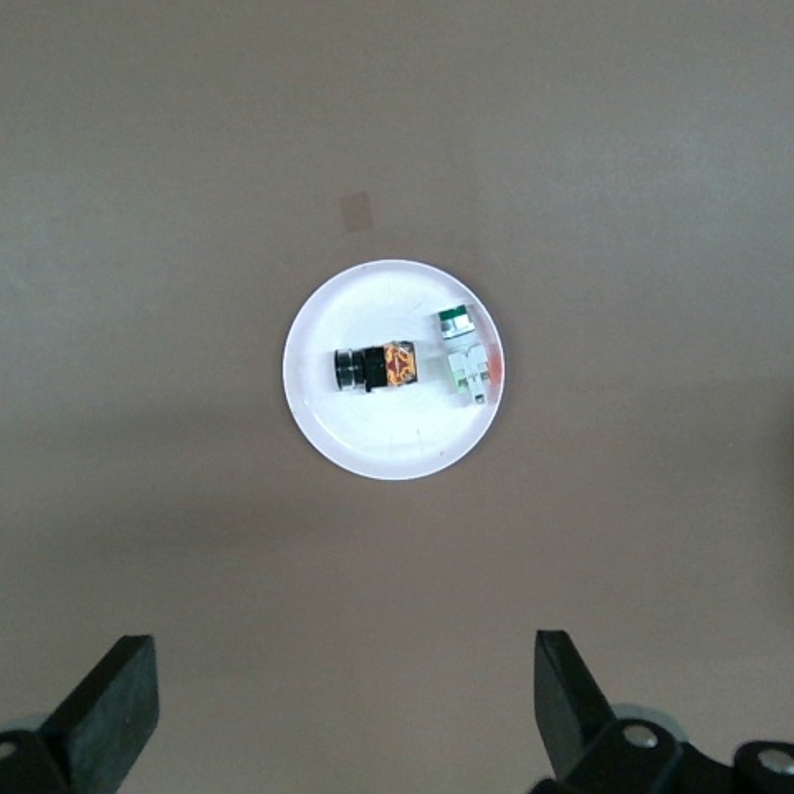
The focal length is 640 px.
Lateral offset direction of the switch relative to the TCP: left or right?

right

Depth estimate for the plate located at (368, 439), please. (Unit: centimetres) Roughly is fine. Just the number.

56

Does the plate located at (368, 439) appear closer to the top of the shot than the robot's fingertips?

yes

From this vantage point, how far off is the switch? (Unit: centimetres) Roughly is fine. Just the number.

51

